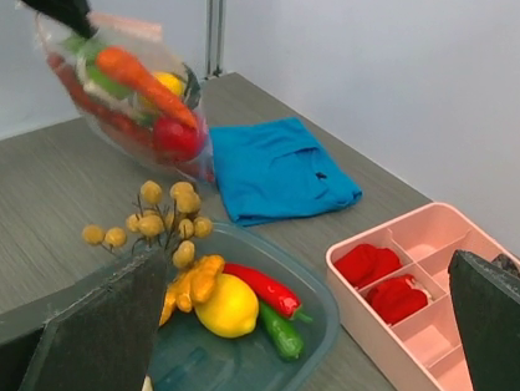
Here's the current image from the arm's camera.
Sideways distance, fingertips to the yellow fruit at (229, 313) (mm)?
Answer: The TCP must translate sideways to align with the yellow fruit at (229, 313), by 93 millimeters left.
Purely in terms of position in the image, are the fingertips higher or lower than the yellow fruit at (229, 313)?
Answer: The fingertips are higher in the image.
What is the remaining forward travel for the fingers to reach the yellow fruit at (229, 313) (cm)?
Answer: The forward distance from the fingertips along the gripper's axis to the yellow fruit at (229, 313) is 17.1 centimeters.
